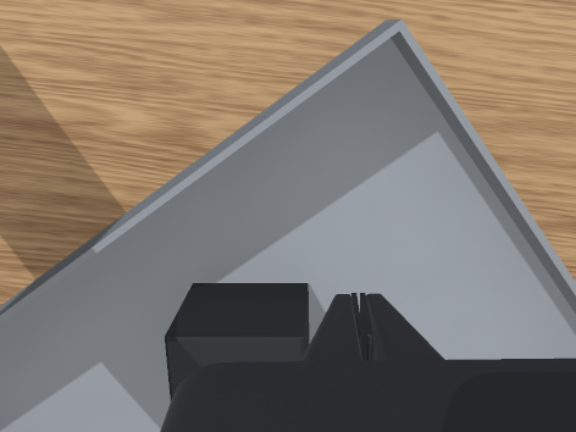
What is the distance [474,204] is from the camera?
0.262 metres

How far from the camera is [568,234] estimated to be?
0.873ft

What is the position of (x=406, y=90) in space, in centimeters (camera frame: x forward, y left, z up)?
(24.9, -4.9, 5.1)

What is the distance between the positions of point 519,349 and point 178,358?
155 mm

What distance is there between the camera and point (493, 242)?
26.6cm

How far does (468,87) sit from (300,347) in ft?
0.410

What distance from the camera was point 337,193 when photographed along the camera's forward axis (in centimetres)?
26.4

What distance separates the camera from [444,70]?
0.249 metres

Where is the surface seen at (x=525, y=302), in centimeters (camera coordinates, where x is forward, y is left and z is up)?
(27.4, -10.7, -3.9)

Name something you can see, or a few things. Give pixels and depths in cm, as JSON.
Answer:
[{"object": "block", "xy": [237, 326], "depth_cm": 23.9}, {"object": "bin", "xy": [262, 219], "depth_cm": 27.0}]

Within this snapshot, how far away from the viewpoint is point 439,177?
0.259 meters

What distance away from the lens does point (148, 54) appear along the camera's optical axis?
255 millimetres

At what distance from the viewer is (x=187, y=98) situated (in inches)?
10.21
